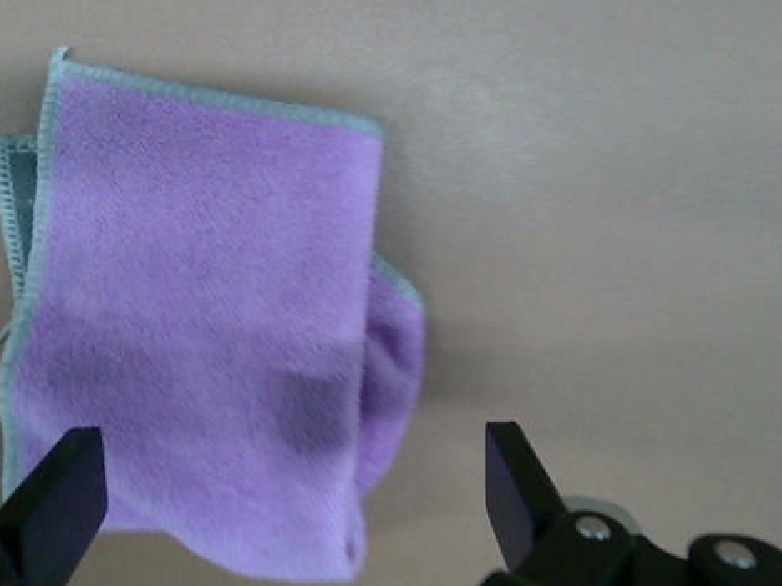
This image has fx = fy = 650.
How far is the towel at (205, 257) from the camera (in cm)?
20.8
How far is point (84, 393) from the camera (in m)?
0.199
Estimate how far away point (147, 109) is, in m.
0.193
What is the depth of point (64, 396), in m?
0.199
